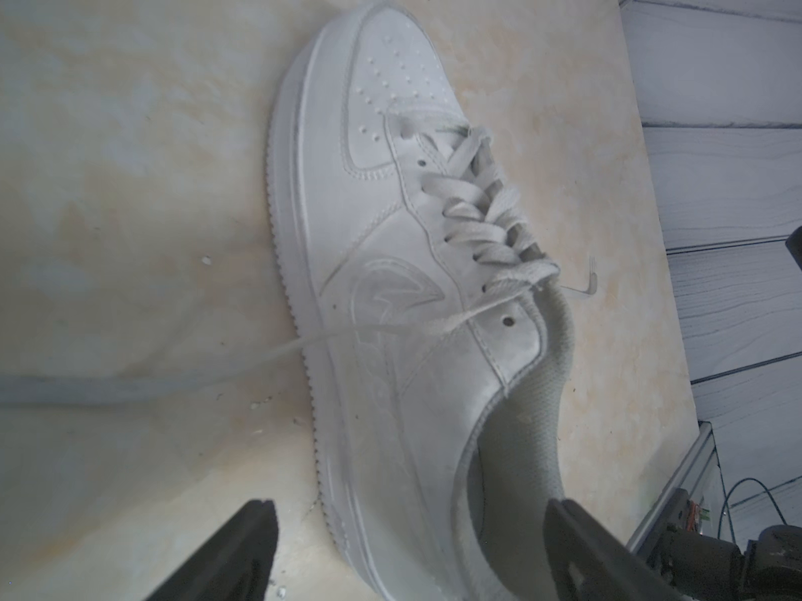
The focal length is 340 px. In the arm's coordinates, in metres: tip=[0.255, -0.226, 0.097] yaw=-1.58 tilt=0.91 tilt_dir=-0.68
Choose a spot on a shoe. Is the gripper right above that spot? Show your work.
Shoe: at (414, 266)
Going straight down, the gripper lands at: (292, 462)
Offset right in the picture ~ 0.018 m
Offset up in the picture ~ 0.075 m
Picture right, in the arm's axes = (cos(yaw), sin(yaw)) = (cos(-1.58), sin(-1.58)) = (-0.009, -1.000)
Picture up, in the arm's axes = (-sin(yaw), cos(yaw)) = (1.000, -0.009)
Move = offset right * picture right + offset up * picture up = 0.018 * (-0.009, -1.000) + 0.075 * (1.000, -0.009) = (0.075, -0.019) m
Goal = tip + move = (0.255, -0.226) + (0.075, -0.019) = (0.330, -0.245) m
Length of the move = sqrt(0.075**2 + (-0.019)**2) = 0.077 m
Lined up (within 0.02 m)? 0.077 >= 0.02, so no
